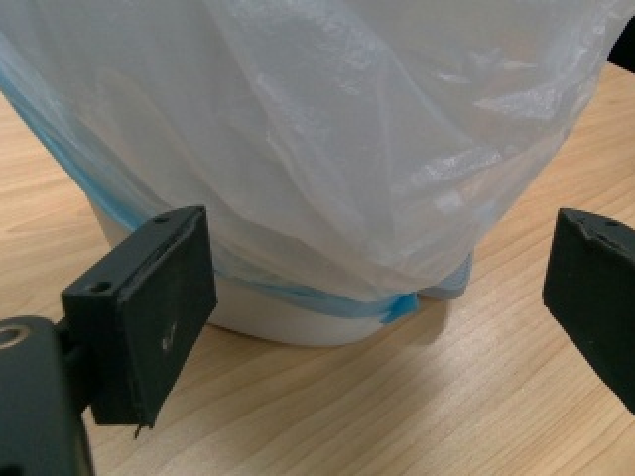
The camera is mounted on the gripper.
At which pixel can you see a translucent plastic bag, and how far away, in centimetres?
column 330, row 129, 11.0 cm
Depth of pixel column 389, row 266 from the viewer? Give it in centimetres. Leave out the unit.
13.4
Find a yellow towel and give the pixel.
Not in view
